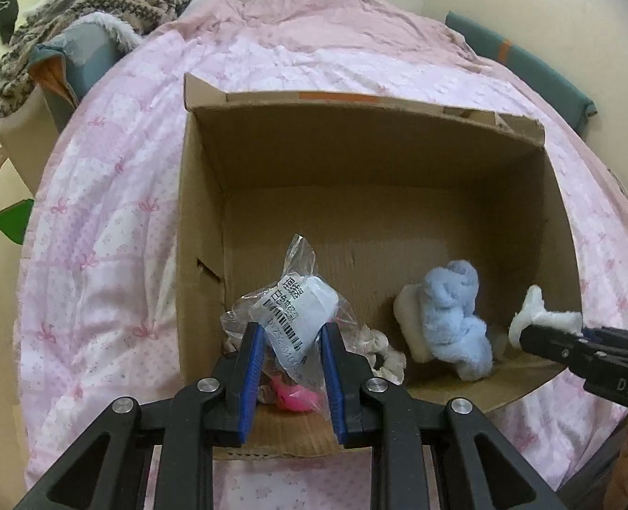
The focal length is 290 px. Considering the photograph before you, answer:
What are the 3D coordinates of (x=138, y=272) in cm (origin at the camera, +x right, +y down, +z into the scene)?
(-15.9, 1.6, 22.5)

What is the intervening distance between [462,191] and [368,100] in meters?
0.157

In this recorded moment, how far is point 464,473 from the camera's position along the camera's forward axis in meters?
0.045

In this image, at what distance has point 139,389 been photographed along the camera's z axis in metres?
0.168

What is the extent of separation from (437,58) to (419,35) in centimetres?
19.8

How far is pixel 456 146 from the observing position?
7.56 inches

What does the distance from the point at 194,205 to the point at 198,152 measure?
3.5 centimetres

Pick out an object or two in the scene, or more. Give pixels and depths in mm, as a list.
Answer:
- pink rubber toy (290,396): 157 mm
- open cardboard box (369,153): 202 mm
- pink quilt (119,228): 236 mm
- light blue plush (457,316): 184 mm

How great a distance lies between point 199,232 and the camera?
151mm

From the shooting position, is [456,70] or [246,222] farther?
[456,70]

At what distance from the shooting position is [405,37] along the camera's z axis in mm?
873

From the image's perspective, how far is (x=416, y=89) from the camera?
0.534 metres

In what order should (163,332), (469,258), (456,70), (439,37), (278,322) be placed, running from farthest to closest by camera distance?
(439,37)
(456,70)
(469,258)
(163,332)
(278,322)

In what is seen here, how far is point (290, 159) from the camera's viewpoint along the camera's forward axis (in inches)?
7.93

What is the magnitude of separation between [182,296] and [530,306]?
0.219m

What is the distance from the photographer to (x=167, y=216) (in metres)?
0.258

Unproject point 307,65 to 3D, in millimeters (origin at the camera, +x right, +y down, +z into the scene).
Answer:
(-6, -462, 587)

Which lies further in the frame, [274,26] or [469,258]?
[274,26]
